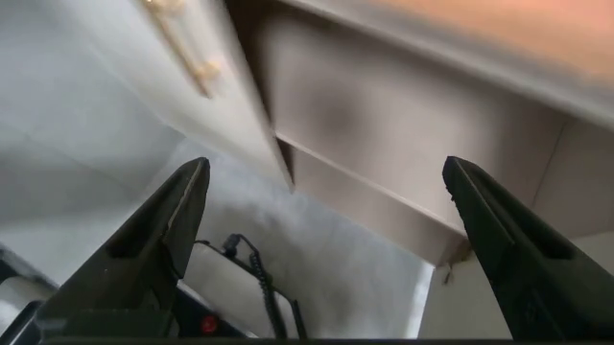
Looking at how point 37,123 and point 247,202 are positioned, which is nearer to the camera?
point 37,123

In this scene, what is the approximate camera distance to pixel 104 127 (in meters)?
0.75

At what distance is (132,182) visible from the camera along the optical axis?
2.974 ft

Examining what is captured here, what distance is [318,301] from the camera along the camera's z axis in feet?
2.70

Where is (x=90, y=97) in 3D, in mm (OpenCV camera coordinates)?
(-473, -167, 687)

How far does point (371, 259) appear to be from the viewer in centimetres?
83.3

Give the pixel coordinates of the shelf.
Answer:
(387, 189)

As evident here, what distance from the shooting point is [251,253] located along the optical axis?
866 mm

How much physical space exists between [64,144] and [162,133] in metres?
0.25

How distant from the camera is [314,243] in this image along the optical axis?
2.839 ft

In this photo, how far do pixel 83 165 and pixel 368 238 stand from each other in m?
0.74

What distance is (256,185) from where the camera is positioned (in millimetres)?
937

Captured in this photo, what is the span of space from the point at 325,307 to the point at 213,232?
38.1cm

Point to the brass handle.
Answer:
(177, 47)

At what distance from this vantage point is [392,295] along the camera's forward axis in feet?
2.63

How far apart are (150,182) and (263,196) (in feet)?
1.17

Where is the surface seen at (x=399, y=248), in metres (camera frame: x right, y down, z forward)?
(0.249, 0.201, 0.830)
